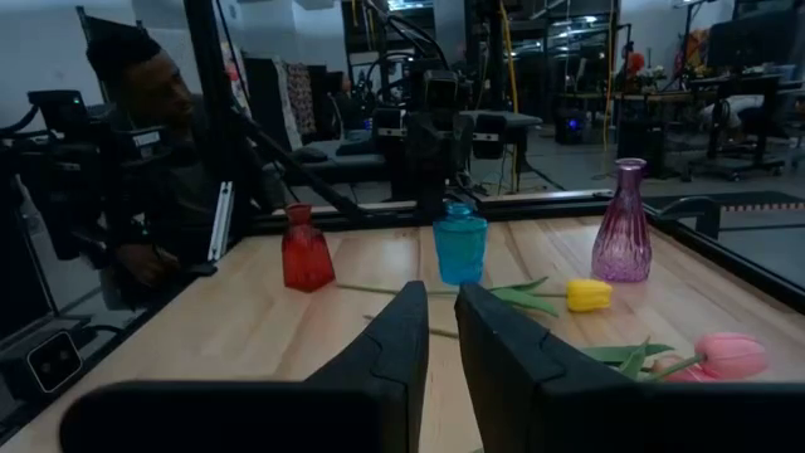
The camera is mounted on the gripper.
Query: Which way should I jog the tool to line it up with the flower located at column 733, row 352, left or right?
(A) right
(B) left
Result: A
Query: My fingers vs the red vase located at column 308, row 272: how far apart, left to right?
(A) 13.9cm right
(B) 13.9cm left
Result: B
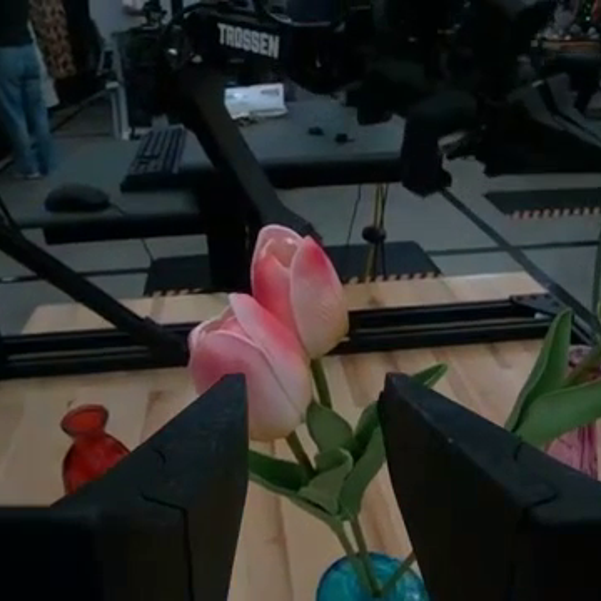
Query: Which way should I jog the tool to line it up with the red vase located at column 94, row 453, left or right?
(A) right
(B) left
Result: B
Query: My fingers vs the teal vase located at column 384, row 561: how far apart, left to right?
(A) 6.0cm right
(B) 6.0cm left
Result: A
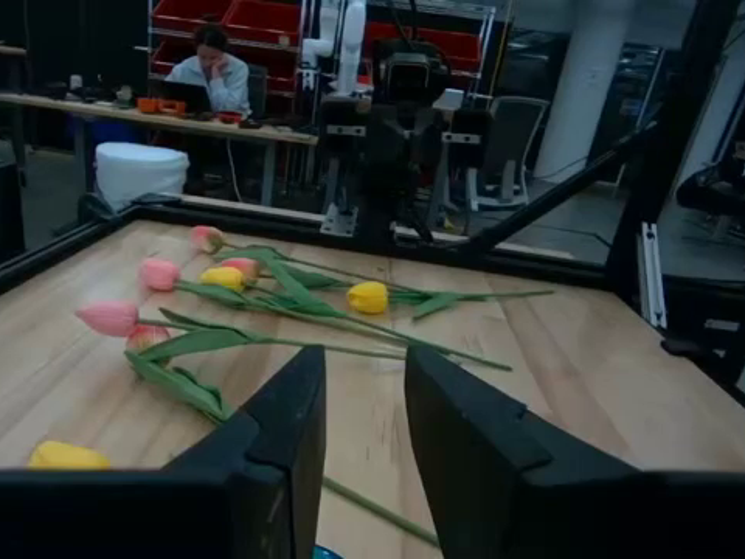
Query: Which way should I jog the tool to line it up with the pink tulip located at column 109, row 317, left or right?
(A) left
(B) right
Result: A
